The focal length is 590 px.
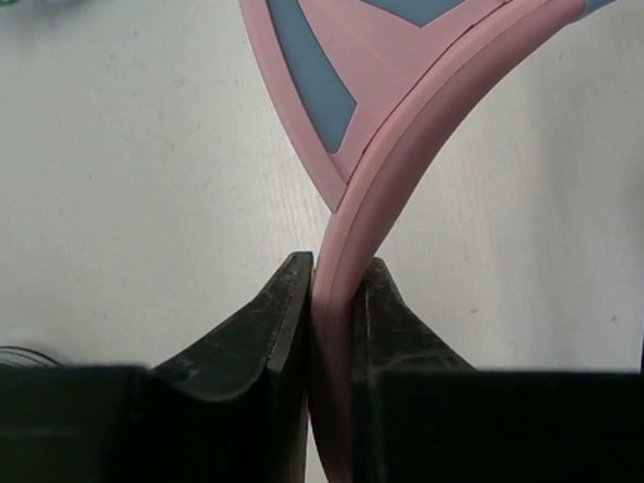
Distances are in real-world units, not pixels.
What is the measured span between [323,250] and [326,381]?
0.025 meters

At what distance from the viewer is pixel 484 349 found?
293mm

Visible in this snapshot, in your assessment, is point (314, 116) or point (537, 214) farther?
point (537, 214)

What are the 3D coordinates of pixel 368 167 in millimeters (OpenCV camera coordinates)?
(9, -14, 107)

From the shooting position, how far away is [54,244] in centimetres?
40.5

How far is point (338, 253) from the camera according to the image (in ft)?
0.368

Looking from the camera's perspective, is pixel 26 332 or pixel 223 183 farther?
pixel 26 332

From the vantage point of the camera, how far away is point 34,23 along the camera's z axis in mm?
401

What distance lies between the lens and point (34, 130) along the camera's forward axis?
0.406 m

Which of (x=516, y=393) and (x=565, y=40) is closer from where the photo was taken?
(x=516, y=393)

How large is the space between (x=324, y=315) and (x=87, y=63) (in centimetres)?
33.8

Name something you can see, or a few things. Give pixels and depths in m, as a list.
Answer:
- pink headband [409, 149]: 0.106 m

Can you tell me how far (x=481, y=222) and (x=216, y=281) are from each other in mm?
161

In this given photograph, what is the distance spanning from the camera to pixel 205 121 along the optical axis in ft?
1.152

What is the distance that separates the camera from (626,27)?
0.838 feet

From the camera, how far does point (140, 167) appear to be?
0.373 m

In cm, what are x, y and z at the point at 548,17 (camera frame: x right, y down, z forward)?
(3.9, -3.9, 9.6)
